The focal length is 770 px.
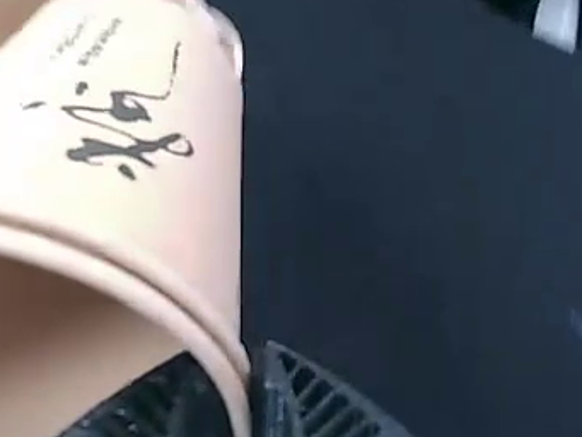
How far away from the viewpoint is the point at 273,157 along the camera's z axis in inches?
16.15

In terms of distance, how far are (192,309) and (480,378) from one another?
1.010 ft

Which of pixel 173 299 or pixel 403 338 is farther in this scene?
pixel 403 338

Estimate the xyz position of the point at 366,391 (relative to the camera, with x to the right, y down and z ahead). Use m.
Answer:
(0.037, 0.085, 0.376)

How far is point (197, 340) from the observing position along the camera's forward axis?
0.112m

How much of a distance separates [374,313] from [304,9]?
0.588 feet

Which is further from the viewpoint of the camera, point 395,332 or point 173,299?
point 395,332

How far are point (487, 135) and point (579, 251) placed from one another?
0.082 m

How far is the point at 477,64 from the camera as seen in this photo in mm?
457

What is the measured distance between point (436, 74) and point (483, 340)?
155mm

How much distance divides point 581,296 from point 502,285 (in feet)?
0.146

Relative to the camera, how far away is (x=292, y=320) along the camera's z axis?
38.1 cm

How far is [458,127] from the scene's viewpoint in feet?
1.441

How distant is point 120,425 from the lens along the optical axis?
0.105m

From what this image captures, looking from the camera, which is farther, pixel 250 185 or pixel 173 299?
pixel 250 185

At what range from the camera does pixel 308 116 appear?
1.386 ft

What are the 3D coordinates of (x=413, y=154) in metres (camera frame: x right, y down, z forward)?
(0.068, -0.035, 0.428)

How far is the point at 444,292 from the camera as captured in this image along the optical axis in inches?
15.88

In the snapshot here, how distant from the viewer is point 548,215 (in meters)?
0.431

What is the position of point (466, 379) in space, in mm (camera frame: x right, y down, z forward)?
(88, 81, 389)
